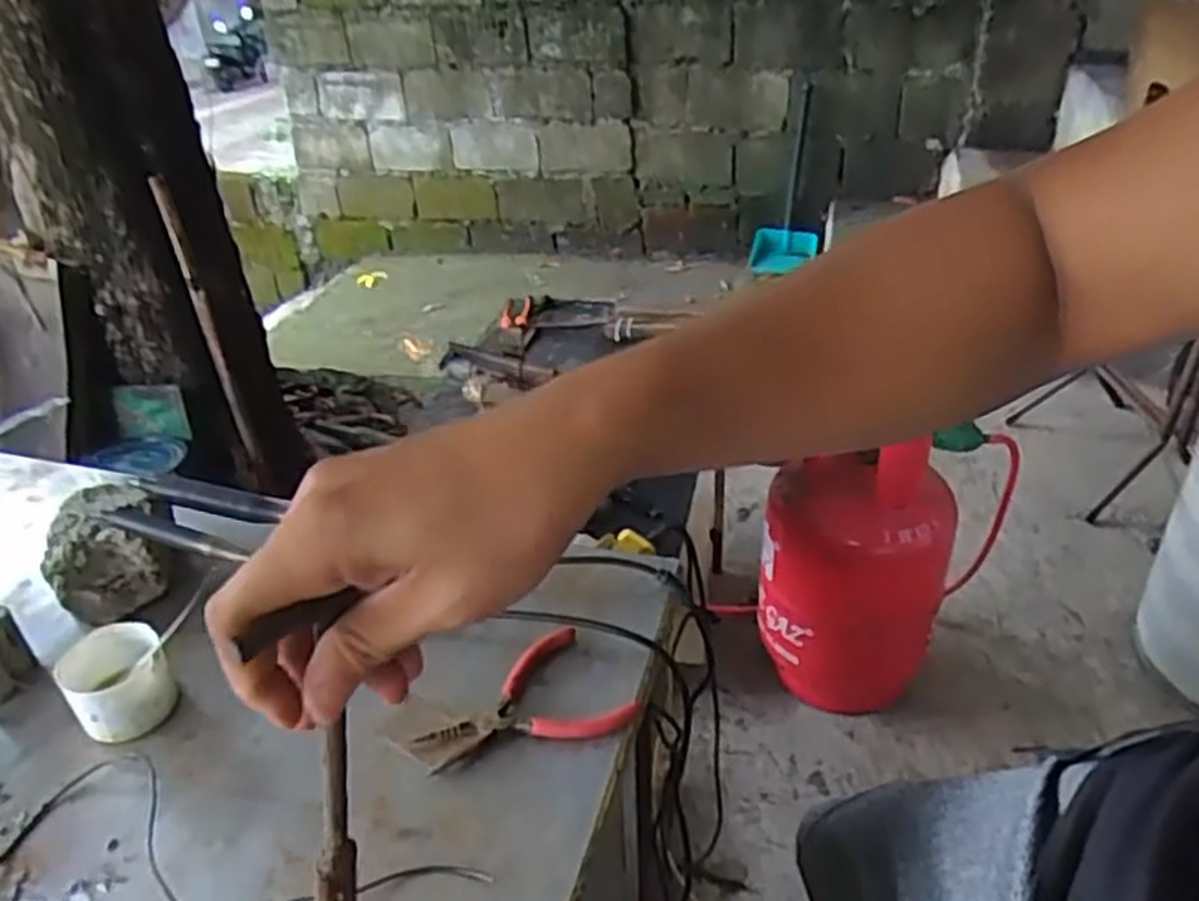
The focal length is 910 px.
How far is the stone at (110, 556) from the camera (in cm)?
74.5
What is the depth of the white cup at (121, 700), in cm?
63.9
